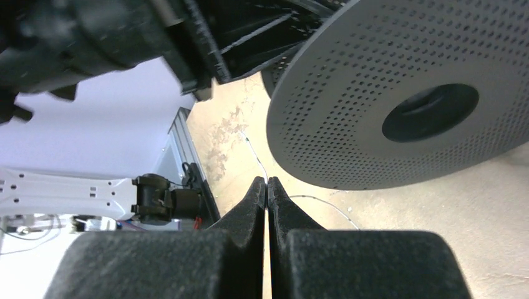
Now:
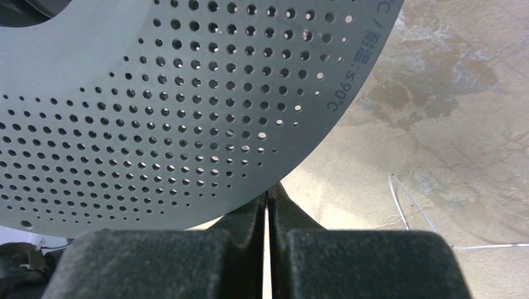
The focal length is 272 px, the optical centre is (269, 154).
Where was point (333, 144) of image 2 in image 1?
[477, 176]
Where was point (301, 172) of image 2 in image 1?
[430, 193]
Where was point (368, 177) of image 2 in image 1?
[512, 222]
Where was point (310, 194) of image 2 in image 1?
[433, 217]
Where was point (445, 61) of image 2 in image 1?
out of view
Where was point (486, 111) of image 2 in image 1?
out of view
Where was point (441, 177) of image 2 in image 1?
out of view
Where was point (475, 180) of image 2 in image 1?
out of view
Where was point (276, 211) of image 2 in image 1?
on the gripper
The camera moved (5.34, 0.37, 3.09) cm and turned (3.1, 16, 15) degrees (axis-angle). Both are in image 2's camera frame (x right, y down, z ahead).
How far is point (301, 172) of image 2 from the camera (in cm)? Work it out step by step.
In image 1: (430, 193)
Lens distortion: small
Without the rotation = (430, 193) rotated by (-3.1, -16, -15) degrees = (347, 173)
Parallax in x = 347 - 301 = 46 px
Pixels from centre = 347 - 269 = 78 px
Depth = (focal length * move right - pixels from centre * move ahead) / parallax = (272 * 5.34 - 78 * 3.09) / 46 = (1452.48 - 241.02) / 46 = 1211.46 / 46 = 26.3 cm
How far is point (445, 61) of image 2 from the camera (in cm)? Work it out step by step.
In image 1: out of view, so can't triangulate
Depth by eye ≈ 19.1 cm
